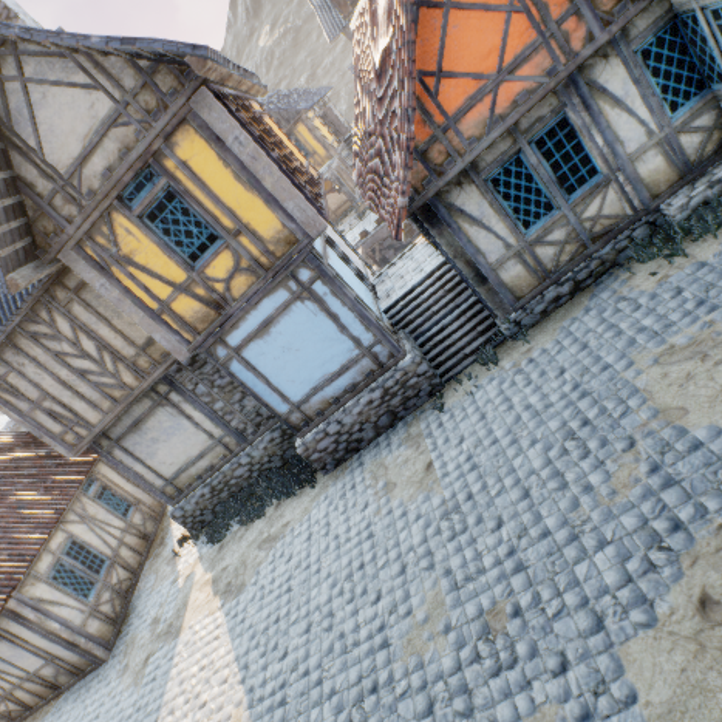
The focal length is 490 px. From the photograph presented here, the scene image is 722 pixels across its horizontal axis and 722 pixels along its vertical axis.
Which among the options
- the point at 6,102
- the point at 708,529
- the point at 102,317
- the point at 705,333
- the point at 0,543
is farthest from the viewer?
the point at 0,543

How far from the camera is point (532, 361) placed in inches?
358

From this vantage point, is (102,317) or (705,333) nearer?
(705,333)

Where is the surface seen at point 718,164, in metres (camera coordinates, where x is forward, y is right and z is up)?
(8.79, 5.85, 3.24)

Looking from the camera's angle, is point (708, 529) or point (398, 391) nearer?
point (708, 529)

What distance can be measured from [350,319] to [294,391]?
78.4 inches

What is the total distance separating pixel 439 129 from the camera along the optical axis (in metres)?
7.74

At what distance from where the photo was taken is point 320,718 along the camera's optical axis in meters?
6.70

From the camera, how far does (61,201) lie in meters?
8.34

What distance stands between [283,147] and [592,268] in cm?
714

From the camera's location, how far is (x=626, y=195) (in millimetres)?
8989

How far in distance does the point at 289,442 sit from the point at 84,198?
7.15m

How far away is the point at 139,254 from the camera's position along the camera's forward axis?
891 centimetres

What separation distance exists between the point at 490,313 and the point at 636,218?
9.42 feet

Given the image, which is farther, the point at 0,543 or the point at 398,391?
the point at 0,543

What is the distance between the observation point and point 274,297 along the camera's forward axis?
30.9 feet

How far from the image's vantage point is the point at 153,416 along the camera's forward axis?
12.1 metres

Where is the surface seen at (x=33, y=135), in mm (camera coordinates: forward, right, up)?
(7867, -5454, 3740)

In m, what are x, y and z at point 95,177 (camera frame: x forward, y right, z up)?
(8.23, -4.60, 3.16)

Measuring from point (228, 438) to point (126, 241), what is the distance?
225 inches

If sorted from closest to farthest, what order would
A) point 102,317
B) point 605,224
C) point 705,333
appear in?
point 705,333, point 605,224, point 102,317

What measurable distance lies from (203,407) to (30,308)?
14.3 feet

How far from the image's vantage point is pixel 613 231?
9258 millimetres
